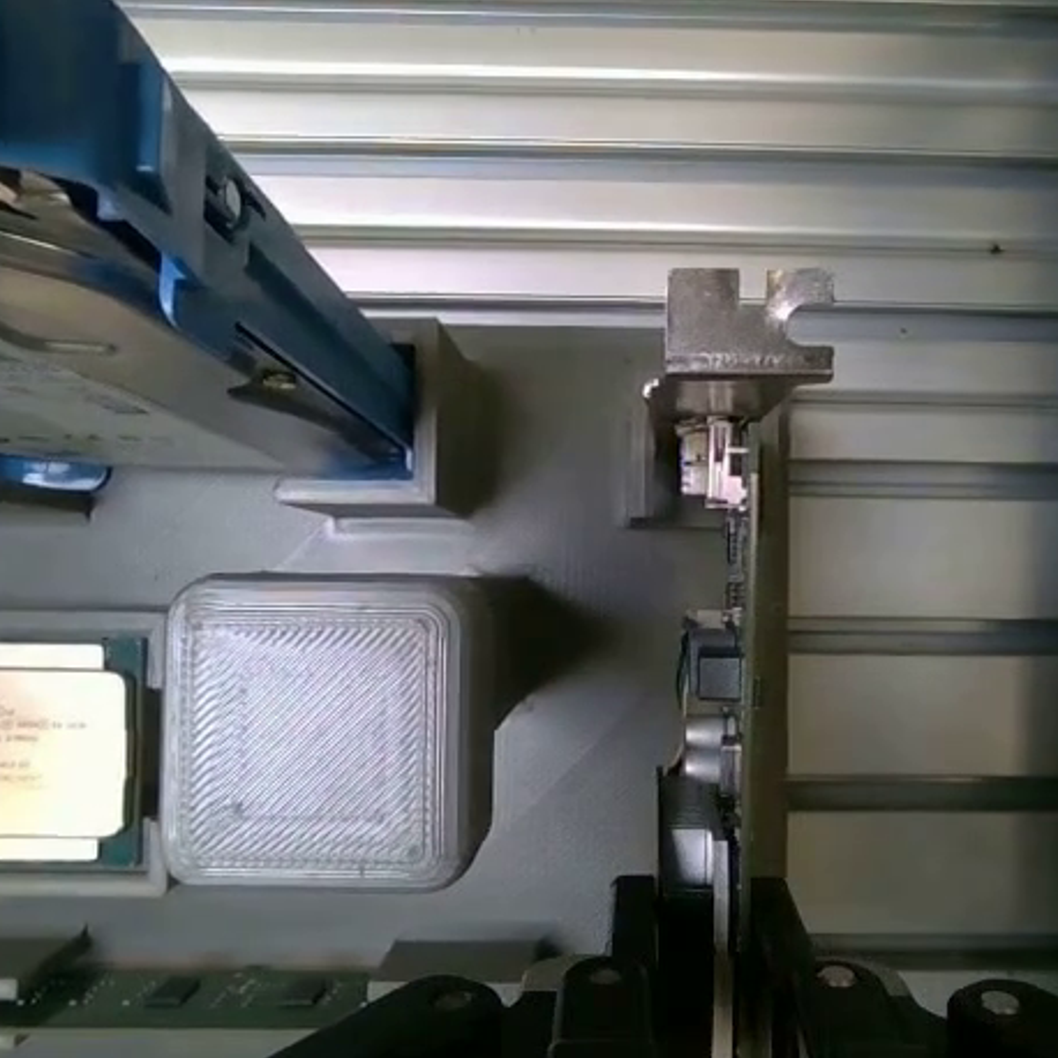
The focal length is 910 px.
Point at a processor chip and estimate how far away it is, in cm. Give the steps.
Location: (33, 740)
Edges: (33, 671), (33, 837)
Size in pixels = 837 - 671 = 166 px
Physical size ~ 3.7 cm
Distance from the camera = focal length * physical size / size in pixels = 910 * 3.7 / 166 = 20.3 cm
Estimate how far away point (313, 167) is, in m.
0.229
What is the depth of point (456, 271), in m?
0.227
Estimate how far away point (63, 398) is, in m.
0.137
